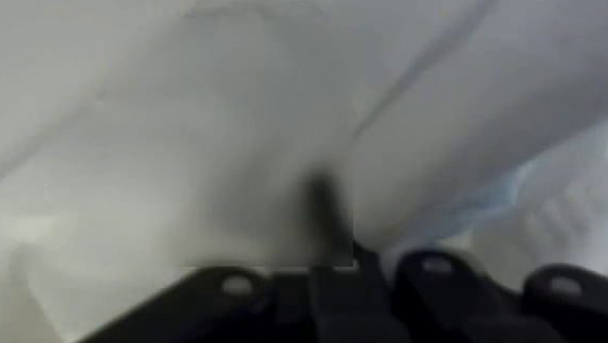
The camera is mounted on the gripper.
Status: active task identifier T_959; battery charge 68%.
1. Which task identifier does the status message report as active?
T_959
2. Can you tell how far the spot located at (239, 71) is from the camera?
About 0.16m.
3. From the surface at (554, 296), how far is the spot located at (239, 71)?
About 0.07m.
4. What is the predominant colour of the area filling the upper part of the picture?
White to pale grey
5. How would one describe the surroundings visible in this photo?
Blurred, pale, folded-looking material
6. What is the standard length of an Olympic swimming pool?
50 metres
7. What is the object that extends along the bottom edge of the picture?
It is part of the gripper, with rounded segments that have round fittings.
